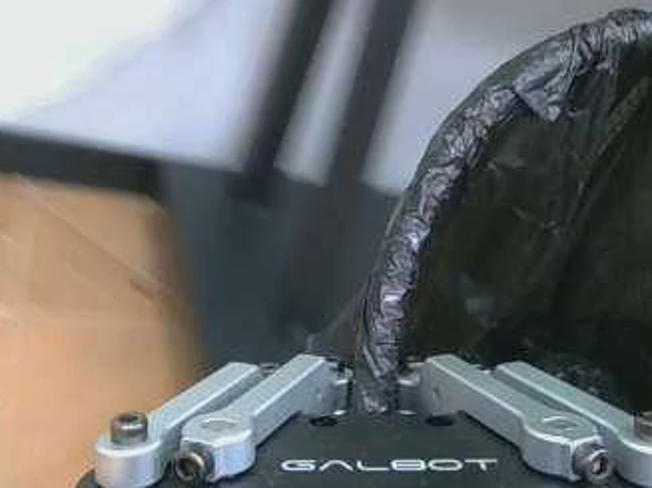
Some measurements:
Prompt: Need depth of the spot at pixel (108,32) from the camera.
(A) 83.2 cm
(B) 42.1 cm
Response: (A)

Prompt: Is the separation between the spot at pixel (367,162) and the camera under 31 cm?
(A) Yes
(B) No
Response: (B)

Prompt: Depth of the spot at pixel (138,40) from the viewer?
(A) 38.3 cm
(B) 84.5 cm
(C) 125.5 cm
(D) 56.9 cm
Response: (B)

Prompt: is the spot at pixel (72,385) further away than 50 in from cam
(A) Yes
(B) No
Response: (B)

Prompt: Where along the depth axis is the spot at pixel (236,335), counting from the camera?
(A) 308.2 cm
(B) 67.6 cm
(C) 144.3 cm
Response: (B)

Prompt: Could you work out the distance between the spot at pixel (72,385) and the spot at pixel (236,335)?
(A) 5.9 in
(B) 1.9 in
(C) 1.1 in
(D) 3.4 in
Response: (A)

